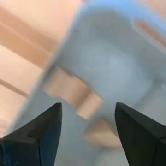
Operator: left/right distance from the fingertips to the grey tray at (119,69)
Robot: That's 47mm to the right.
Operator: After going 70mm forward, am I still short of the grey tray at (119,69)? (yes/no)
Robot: yes
